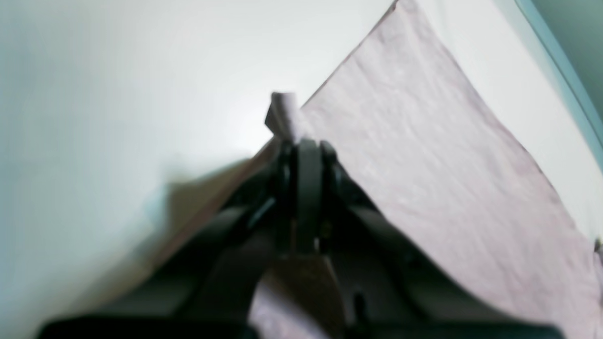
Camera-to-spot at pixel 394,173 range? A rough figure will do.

approx. 9 in

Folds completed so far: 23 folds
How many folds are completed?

23 folds

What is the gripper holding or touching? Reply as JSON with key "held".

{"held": "greyish-mauve cloth"}

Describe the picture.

A dark gripper pinches the edge of a greyish-mauve cloth spread on a pale surface.

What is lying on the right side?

a greyish-mauve cloth

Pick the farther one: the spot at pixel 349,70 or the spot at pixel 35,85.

the spot at pixel 349,70

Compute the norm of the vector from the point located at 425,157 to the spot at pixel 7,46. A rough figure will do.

approx. 12 in

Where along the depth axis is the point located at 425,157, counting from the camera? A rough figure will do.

approx. 10 in

